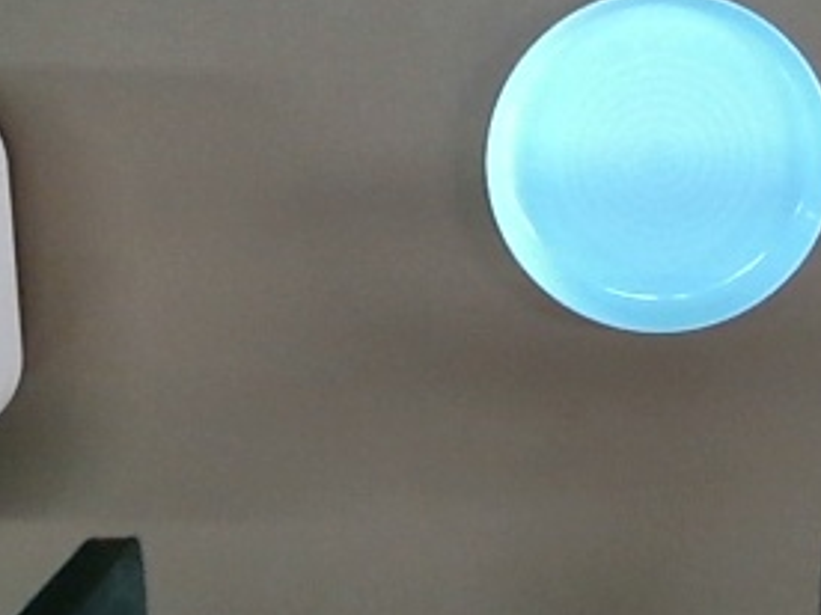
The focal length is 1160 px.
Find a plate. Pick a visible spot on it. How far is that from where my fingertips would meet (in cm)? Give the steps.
Where the fingertips would meet: at (493, 574), depth ≈ 16.4 cm
Plate: at (664, 150), depth ≈ 61.9 cm
Ahead = object depth − fingertip depth = 61.9 − 16.4 = 45.5 cm
Right of the fingertips ≈ 6.2 cm
Down from the fingertips ≈ -6.3 cm
Straight-line distance = √(ahead² + right² + down²) = √(45.5² + 6.2² + (-6.3)²) = 46.4 cm
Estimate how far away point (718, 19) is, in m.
0.60
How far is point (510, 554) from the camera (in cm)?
66.7
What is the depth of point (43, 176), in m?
0.63
